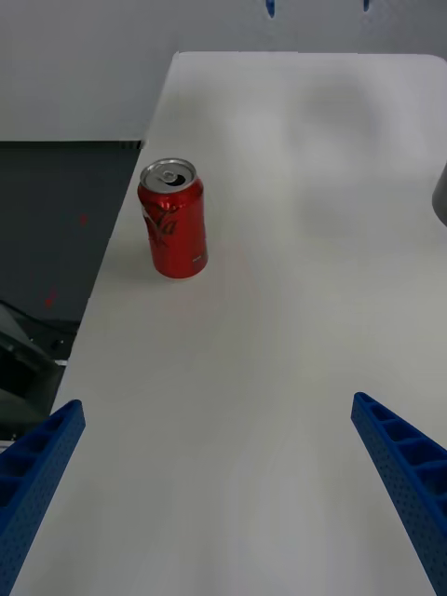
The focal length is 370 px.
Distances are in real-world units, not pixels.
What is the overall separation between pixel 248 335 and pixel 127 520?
19.4cm

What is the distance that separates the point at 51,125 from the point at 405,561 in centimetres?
247.2

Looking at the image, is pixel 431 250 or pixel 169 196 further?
pixel 431 250

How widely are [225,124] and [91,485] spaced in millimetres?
587

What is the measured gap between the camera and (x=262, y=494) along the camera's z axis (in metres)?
0.288

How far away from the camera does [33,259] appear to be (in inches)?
66.74

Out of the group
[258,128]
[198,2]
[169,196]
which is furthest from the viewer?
[198,2]

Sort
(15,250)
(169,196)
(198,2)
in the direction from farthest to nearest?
(15,250), (198,2), (169,196)

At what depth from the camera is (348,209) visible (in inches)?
19.92

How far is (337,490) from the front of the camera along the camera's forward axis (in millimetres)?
292

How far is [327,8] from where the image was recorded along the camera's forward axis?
4.789ft

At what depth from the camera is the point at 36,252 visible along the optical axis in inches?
67.74

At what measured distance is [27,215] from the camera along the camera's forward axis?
188.1 centimetres

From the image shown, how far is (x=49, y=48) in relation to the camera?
1765 mm

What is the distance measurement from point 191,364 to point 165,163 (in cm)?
19.8

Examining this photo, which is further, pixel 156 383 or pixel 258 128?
pixel 258 128

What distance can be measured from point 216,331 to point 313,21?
5.528 ft

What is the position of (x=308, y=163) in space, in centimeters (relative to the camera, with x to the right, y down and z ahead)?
(13.9, -21.5, 57.1)

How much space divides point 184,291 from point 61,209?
69.20 inches

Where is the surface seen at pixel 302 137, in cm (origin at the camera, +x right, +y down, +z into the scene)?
(14.0, -27.8, 61.9)

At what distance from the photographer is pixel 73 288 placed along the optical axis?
1589 mm

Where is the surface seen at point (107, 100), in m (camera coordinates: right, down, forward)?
(-0.607, -1.088, 1.963)

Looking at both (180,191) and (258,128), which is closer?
(180,191)
